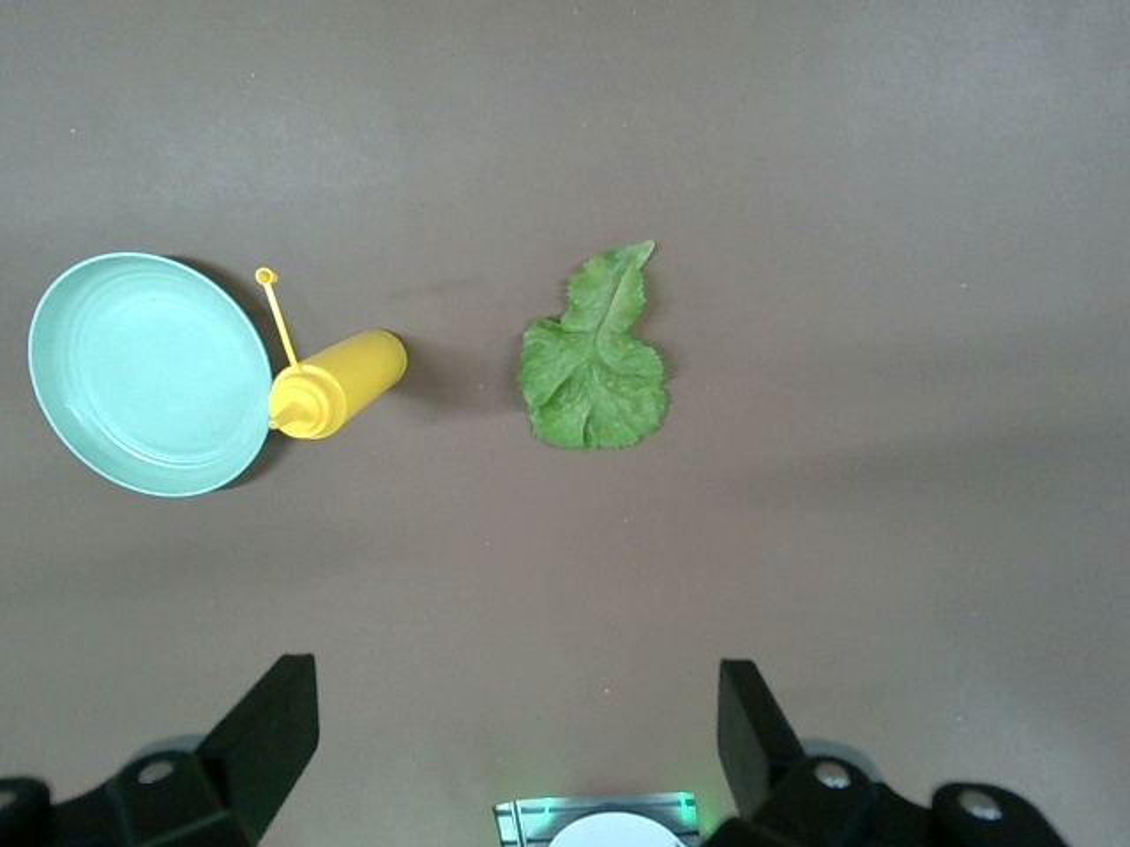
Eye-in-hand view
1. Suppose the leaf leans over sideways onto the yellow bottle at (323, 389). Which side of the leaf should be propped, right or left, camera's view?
left
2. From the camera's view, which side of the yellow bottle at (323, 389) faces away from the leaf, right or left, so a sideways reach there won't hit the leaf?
left
